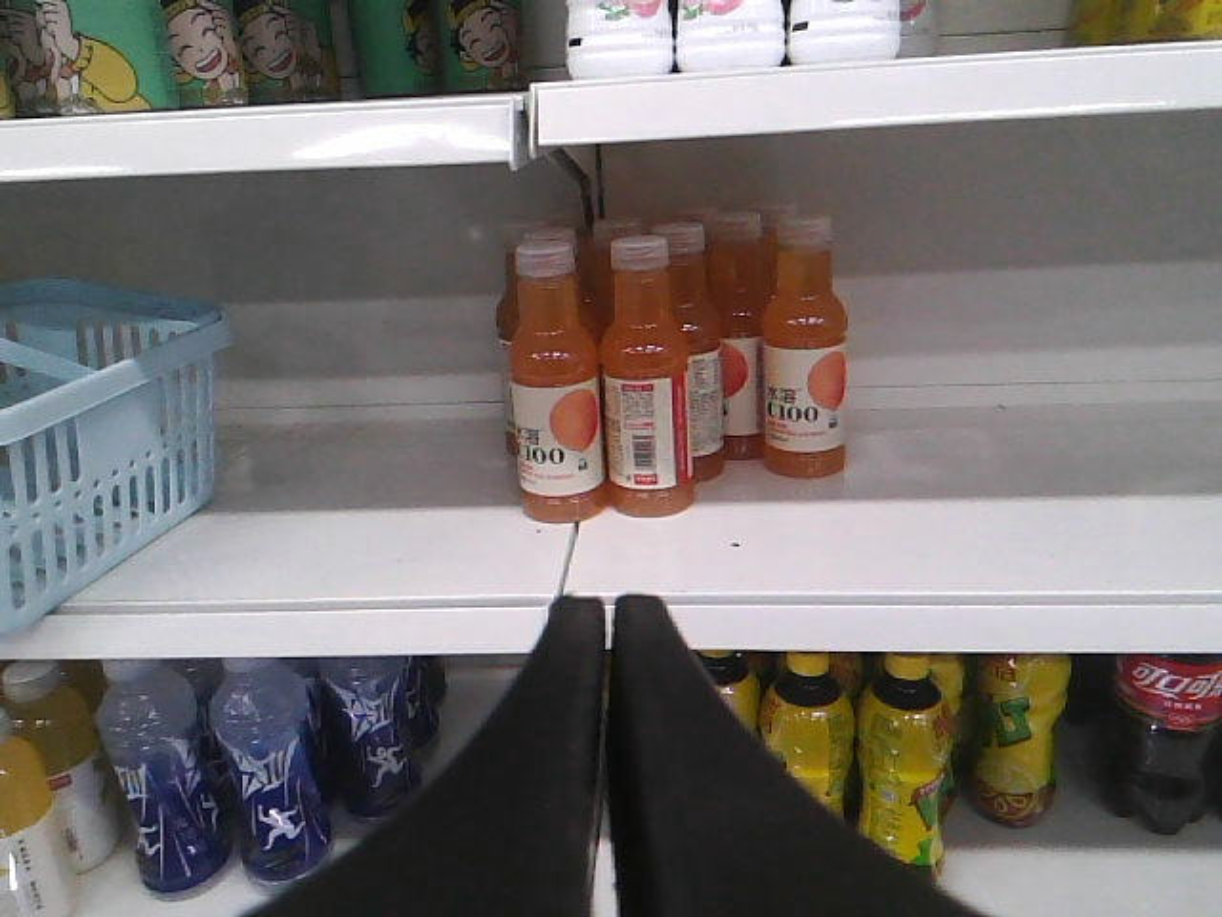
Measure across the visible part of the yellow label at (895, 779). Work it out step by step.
True size ≈ 5.3 cm
Edge pixels: (864, 777), (942, 783)
Size in the image = √((942 − 864)² + (783 − 777)²) = 78 px
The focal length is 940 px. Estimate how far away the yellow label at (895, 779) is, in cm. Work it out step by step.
Distance = focal length × true size / size in the image = 940 × 5.3 / 78 = 63.9 cm
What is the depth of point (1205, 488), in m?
0.68
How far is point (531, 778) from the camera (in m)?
0.08
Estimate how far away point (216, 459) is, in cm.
84.4
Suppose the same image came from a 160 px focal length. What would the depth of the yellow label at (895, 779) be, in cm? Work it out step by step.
Distance = focal length × true size / size in the image = 160 × 5.3 / 78 = 10.9 cm
